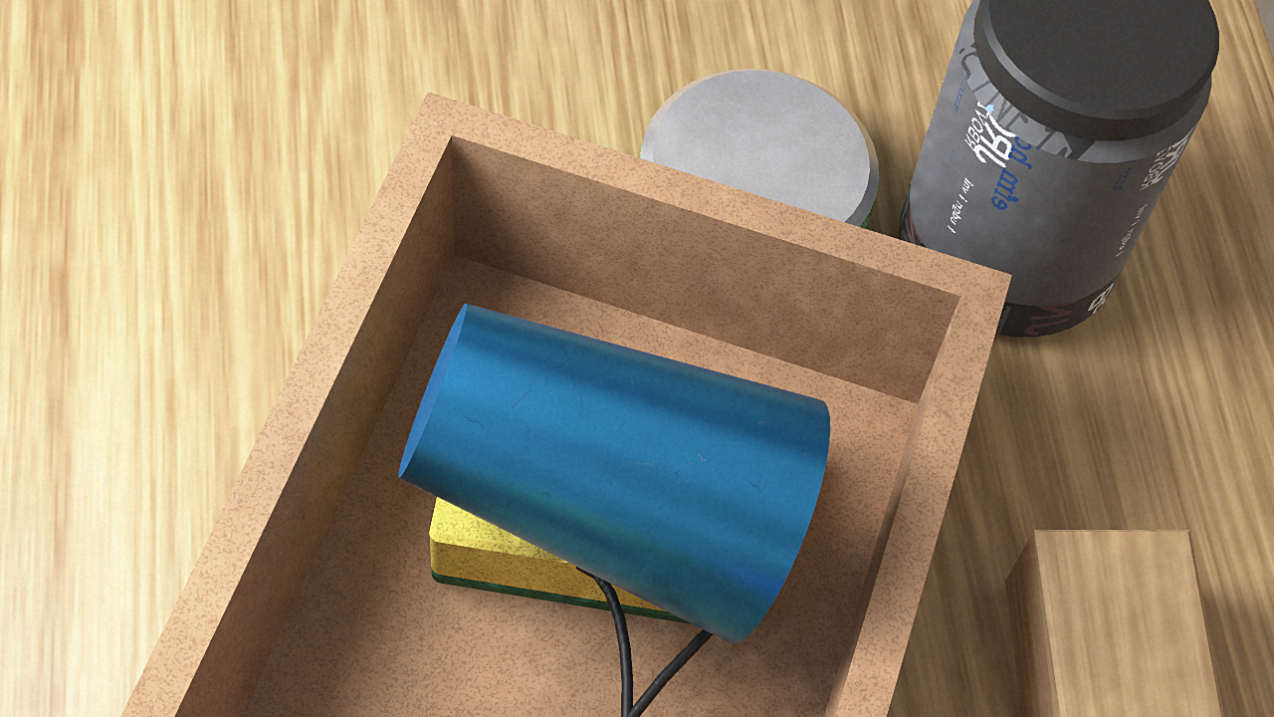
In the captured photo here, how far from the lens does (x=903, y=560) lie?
594 mm

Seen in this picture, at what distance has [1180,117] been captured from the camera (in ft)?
2.05

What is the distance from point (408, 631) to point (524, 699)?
0.143 ft

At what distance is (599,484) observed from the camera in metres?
0.56

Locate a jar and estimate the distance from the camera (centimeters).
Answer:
[1058,144], 62.4 centimeters

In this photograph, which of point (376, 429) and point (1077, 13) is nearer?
point (1077, 13)

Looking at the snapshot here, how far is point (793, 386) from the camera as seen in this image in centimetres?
70.4

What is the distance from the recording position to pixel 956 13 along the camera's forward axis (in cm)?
79.7

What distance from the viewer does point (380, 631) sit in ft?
2.13

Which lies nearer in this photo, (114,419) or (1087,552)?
(1087,552)

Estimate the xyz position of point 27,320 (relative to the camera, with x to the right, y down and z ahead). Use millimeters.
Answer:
(-211, -13, 700)

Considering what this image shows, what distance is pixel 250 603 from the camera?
0.60m

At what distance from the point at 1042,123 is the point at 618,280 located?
159 millimetres

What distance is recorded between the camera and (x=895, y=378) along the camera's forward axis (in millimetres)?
695

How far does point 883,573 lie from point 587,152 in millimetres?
171

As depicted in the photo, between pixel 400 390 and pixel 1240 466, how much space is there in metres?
0.29

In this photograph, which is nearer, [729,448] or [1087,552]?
[729,448]

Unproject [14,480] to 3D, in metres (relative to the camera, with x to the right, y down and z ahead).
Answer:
(-0.206, 0.040, 0.669)
